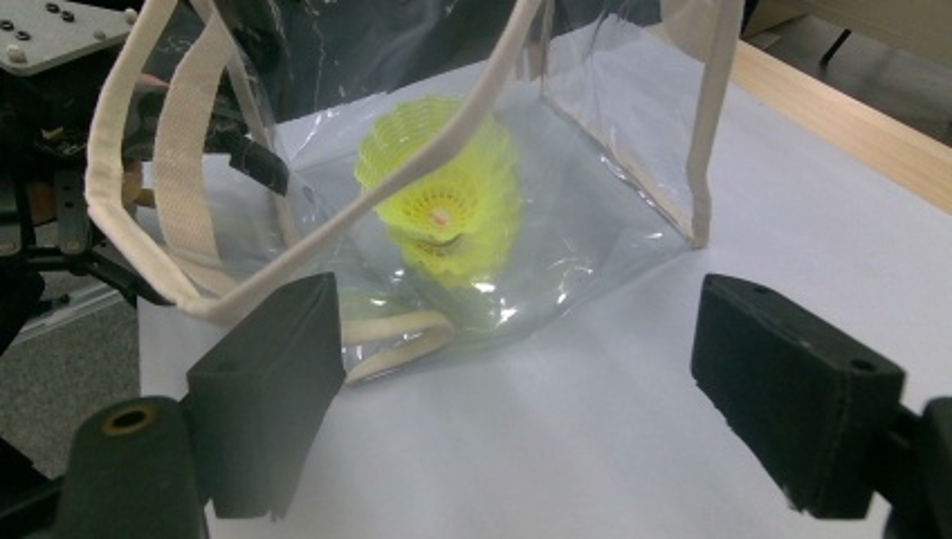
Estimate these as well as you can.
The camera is 25 centimeters above the tabletop.
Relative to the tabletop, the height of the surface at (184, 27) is 15 centimeters.
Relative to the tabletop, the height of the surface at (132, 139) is 10 centimeters.
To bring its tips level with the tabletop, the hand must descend 15 centimeters.
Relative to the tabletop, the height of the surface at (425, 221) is 9 centimeters.
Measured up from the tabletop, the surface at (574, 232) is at 0 centimeters.
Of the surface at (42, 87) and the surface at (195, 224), the surface at (195, 224) is lower.
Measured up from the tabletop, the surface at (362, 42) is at 8 centimeters.
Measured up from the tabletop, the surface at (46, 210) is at 10 centimeters.
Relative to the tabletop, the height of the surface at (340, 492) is 0 centimeters.
